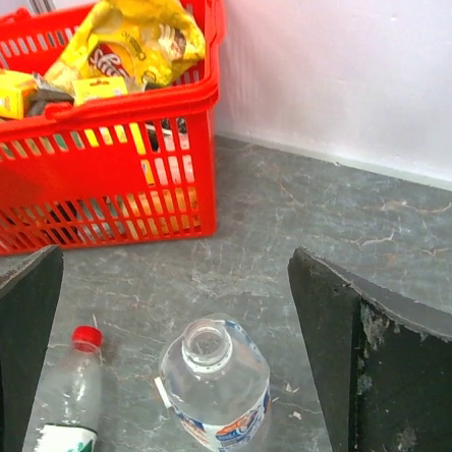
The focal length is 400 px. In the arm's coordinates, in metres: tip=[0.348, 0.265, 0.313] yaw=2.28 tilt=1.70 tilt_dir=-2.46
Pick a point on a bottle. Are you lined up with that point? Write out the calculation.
Bottle: pixel (215, 373)
Spot straight below the gripper: (223, 401)
Gap right in the image ≈ -0.002 m
Gap up in the image ≈ 0.011 m
Image right, in the arm's axes = (cos(yaw), sin(yaw)) = (cos(2.28), sin(2.28)) = (-0.651, 0.759)
Image up, in the arm's axes = (-sin(yaw), cos(yaw)) = (-0.759, -0.651)
Move = gap right × image right + gap up × image up = -0.002 × (-0.651, 0.759) + 0.011 × (-0.759, -0.651) = (-0.007, -0.009) m
Target = tip + move = (0.348, 0.265) + (-0.007, -0.009) = (0.341, 0.256) m
Distance to move = √((-0.007)² + (-0.009)²) = 0.011 m
Lined up (within 0.02 m)? 0.011 < 0.02, so yes
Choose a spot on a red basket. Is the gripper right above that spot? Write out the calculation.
Red basket: pixel (58, 177)
Spot straight below the gripper: (223, 401)
Gap right in the image ≈ -0.161 m
Gap up in the image ≈ 0.253 m
Image right, in the arm's axes = (cos(yaw), sin(yaw)) = (cos(2.28), sin(2.28)) = (-0.651, 0.759)
Image up, in the arm's axes = (-sin(yaw), cos(yaw)) = (-0.759, -0.651)
Move = gap right × image right + gap up × image up = -0.161 × (-0.651, 0.759) + 0.253 × (-0.759, -0.651) = (-0.087, -0.287) m
Target = tip + move = (0.348, 0.265) + (-0.087, -0.287) = (0.261, -0.022) m
Distance to move = √((-0.087)² + (-0.287)²) = 0.300 m
Lined up (within 0.02 m)? 0.300 ≥ 0.02, so no
